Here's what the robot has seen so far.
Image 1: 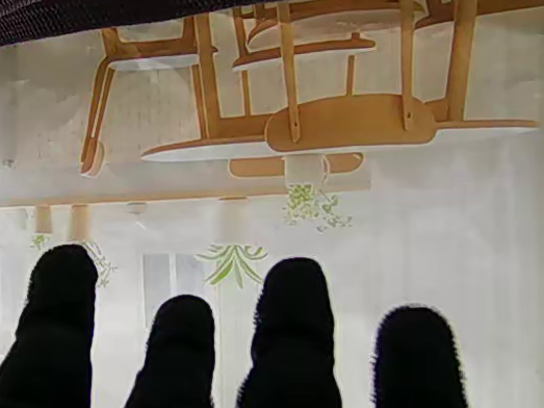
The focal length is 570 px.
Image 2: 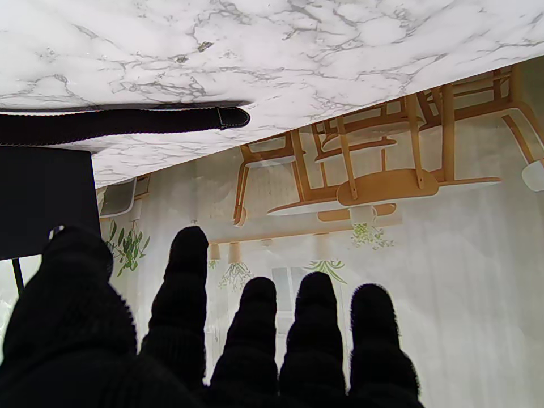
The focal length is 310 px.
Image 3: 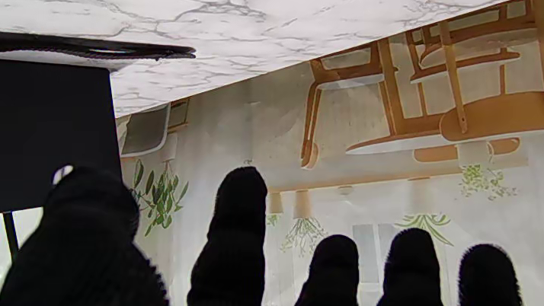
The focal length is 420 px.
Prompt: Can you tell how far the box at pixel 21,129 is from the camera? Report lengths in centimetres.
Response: Approximately 42.7 cm

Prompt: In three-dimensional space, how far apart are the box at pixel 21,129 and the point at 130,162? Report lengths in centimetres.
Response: Approximately 63.7 cm

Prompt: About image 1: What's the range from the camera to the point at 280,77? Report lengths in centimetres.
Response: Approximately 68.7 cm

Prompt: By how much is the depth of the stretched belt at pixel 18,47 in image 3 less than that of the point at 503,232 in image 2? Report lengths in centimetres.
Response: 18.8 cm

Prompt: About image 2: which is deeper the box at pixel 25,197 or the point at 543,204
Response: The point at 543,204

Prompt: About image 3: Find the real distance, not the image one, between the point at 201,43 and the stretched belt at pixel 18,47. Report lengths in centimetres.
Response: Approximately 15.9 cm

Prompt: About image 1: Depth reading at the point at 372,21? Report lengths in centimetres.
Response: Approximately 67.1 cm

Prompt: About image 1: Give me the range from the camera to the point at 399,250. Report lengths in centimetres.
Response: Approximately 66.5 cm

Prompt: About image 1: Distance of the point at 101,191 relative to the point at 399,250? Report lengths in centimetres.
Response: Approximately 36.3 cm

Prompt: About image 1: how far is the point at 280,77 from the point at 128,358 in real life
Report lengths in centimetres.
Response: Approximately 39.2 cm

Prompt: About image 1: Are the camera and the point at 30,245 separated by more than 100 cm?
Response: No

